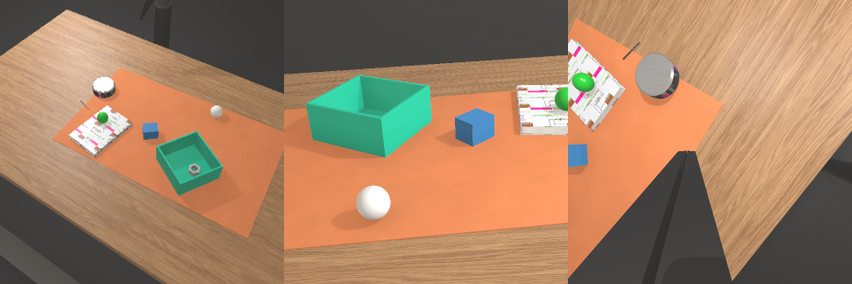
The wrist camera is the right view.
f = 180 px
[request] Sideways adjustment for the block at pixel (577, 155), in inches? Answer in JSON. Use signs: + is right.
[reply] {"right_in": -11.0}
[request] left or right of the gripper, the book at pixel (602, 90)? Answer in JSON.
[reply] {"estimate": "left"}
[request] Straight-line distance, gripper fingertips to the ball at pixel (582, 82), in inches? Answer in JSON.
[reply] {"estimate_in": 14.2}
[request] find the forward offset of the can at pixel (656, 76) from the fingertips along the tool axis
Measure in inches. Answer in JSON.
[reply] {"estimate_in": 9.6}
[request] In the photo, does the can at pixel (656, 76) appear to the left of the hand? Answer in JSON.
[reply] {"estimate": true}
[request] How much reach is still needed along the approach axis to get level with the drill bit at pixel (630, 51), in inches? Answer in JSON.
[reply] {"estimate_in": 12.6}
